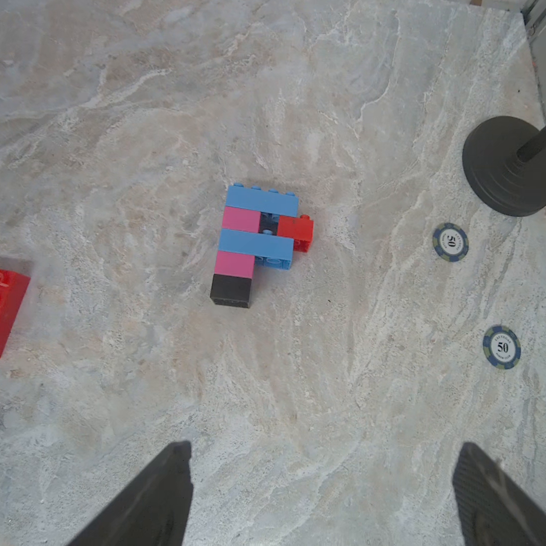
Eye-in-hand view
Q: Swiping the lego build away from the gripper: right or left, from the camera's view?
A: Left.
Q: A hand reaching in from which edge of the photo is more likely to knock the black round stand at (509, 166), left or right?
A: Right.
